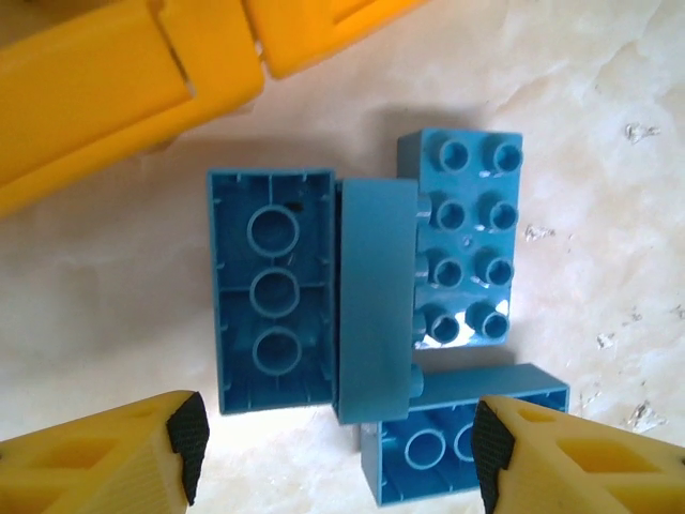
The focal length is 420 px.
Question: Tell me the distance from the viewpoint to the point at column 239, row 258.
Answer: 108 mm

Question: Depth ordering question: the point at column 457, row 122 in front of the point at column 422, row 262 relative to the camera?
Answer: no

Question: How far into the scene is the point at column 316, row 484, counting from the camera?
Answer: 145 mm

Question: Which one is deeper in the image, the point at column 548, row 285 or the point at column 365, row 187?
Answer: the point at column 548, row 285

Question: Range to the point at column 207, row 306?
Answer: 129 mm

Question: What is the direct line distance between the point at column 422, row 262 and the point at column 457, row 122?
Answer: 54 mm

